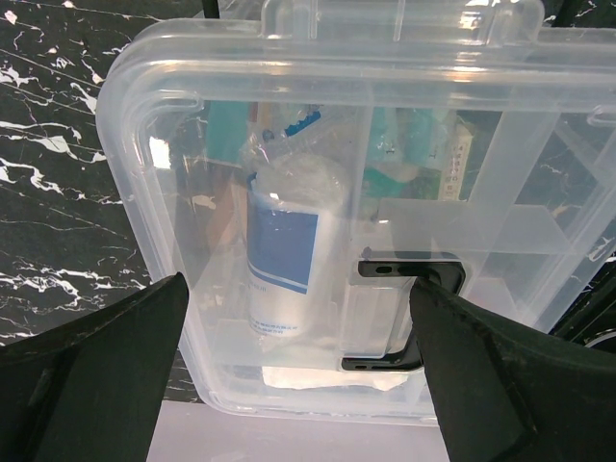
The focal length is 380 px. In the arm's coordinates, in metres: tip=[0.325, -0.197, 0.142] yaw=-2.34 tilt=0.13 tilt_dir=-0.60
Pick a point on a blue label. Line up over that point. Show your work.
Blue label: at (281, 236)
Where the gripper would land: (296, 281)
Gap right in the picture ≈ -0.005 m
Gap up in the picture ≈ 0.028 m
Picture right, in the arm's axes = (cos(yaw), sin(yaw)) = (cos(-2.34), sin(-2.34)) = (-0.696, -0.718)
Picture up, in the arm's axes = (-sin(yaw), cos(yaw)) = (0.718, -0.696)
Move = gap right × picture right + gap up × picture up = -0.005 × (-0.696, -0.718) + 0.028 × (0.718, -0.696) = (0.024, -0.016) m
Goal = tip + move = (0.325, -0.197) + (0.024, -0.016) = (0.349, -0.213) m
Length of the move = √(0.024² + (-0.016)²) = 0.029 m
Lined up before moving (within 0.02 m)? 0.029 ≥ 0.02, so no
